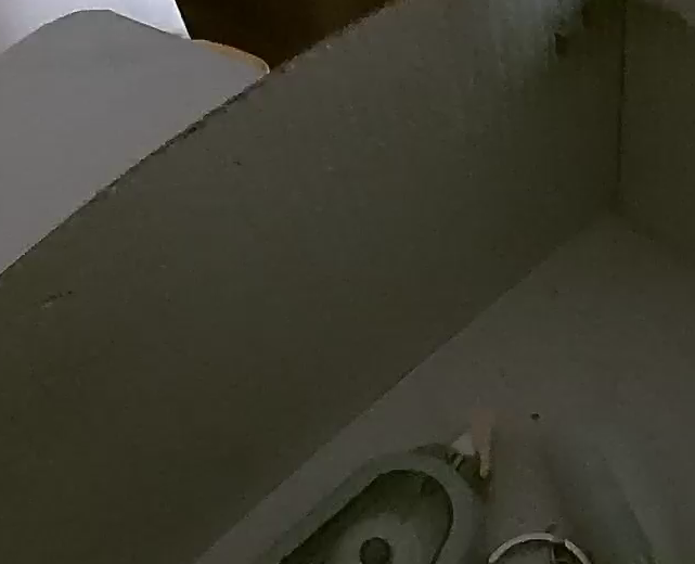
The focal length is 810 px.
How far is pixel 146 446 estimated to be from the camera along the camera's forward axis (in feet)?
0.559

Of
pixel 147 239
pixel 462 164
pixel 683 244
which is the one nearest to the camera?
pixel 147 239

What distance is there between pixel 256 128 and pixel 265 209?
19mm

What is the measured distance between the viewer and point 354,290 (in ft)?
0.617

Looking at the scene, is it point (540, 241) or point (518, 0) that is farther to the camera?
point (540, 241)

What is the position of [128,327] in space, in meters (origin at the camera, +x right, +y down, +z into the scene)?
(-0.042, 0.007, 0.151)

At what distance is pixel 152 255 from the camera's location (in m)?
0.146

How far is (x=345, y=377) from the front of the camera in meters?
0.204

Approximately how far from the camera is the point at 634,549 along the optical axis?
0.170 metres

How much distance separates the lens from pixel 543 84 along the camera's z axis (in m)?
0.186

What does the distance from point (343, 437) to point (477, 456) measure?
0.040m

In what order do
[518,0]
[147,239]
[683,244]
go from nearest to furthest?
[147,239] → [518,0] → [683,244]

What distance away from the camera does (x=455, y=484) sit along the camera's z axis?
185mm

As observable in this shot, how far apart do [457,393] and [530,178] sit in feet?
0.198

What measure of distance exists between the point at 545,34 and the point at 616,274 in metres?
0.082

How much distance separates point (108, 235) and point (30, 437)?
0.043 m

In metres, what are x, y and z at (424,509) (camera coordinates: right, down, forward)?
(0.018, 0.053, 0.186)

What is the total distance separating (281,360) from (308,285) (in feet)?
0.065

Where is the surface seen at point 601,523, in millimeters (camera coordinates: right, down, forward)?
(59, 56, 179)

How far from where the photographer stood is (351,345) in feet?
0.654

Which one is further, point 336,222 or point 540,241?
point 540,241

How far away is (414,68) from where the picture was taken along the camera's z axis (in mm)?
160

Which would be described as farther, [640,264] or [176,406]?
[640,264]
